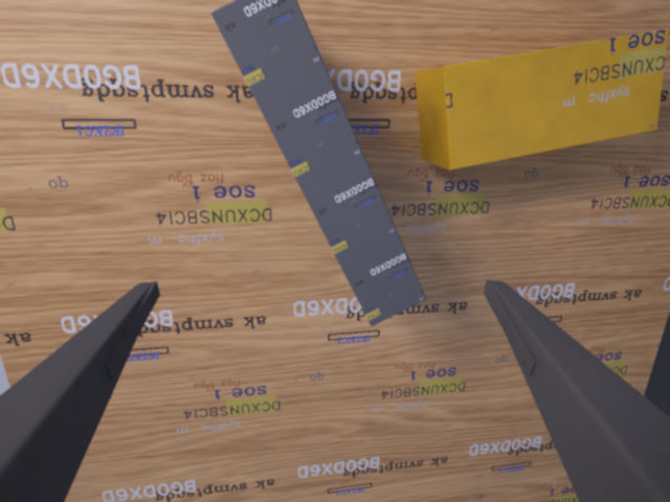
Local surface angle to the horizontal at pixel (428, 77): 90 degrees
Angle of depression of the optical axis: 68 degrees
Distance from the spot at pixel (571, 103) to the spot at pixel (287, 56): 240 millimetres
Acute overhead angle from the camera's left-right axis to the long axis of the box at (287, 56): 65 degrees
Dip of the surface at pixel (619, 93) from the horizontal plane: 0 degrees
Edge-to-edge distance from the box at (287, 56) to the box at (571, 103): 69 millimetres
